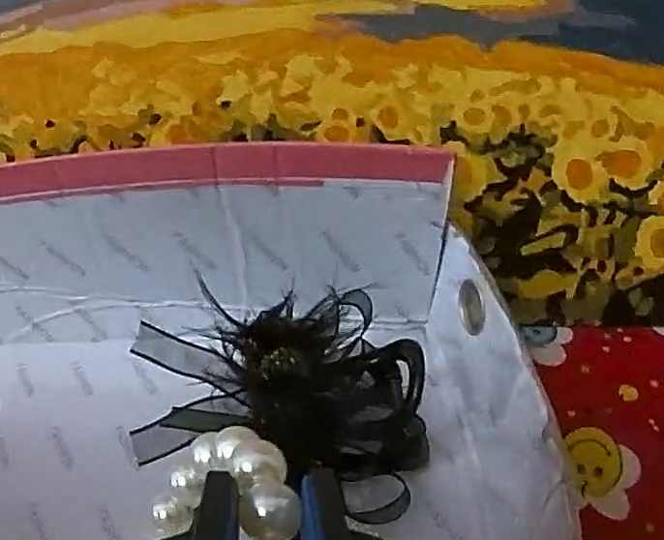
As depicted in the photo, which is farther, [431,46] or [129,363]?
[129,363]

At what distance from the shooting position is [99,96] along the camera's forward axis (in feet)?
0.639

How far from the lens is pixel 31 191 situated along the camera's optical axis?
189 mm

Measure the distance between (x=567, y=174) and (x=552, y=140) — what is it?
0.015 m

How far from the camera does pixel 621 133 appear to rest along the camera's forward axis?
0.204 metres

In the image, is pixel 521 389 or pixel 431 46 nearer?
pixel 521 389

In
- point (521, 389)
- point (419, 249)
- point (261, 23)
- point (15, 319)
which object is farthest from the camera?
point (15, 319)

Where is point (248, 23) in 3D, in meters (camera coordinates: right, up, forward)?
(-0.026, 0.083, 0.185)

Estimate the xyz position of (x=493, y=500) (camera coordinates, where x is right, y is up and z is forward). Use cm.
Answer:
(5.1, -6.9, 16.9)

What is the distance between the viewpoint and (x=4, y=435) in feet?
0.637

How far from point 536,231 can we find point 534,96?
2.15 inches

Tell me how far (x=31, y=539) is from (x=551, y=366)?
0.667 feet

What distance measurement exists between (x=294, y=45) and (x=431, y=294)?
101 millimetres

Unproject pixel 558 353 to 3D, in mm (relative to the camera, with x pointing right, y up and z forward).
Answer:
(94, -33, 233)

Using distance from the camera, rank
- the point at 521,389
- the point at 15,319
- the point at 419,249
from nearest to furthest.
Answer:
the point at 521,389
the point at 419,249
the point at 15,319

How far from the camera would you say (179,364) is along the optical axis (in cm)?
22.4

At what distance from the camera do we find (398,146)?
0.181m

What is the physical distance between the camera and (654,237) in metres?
0.226

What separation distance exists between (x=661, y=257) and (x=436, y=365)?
11.3cm

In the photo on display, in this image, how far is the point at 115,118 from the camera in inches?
7.85

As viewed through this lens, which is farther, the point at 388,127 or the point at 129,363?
the point at 129,363

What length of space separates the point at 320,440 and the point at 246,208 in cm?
8.0

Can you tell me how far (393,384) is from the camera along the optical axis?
6.91 inches
